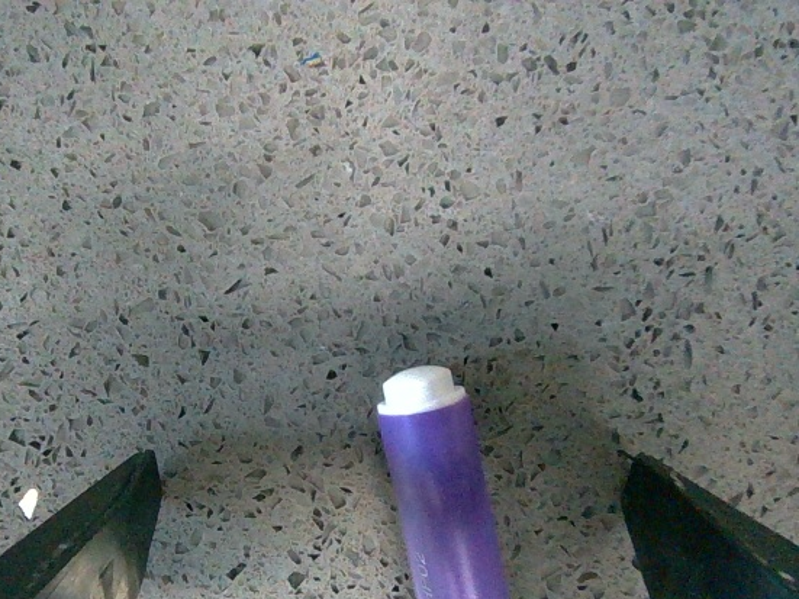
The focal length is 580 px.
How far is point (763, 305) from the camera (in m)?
0.102
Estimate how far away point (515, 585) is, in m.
0.104
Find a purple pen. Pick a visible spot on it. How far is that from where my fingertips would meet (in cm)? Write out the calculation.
Where the fingertips would meet: pixel (386, 478), depth ≈ 10.2 cm
Purple pen: pixel (427, 416), depth ≈ 9.1 cm
Ahead = object depth − fingertip depth = 9.1 − 10.2 = -1.1 cm
Right of the fingertips ≈ 0.5 cm
Down from the fingertips ≈ -1.2 cm
Straight-line distance = √(ahead² + right² + down²) = √((-1.1)² + 0.5² + (-1.2)²) = 1.7 cm
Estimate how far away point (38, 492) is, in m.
0.108
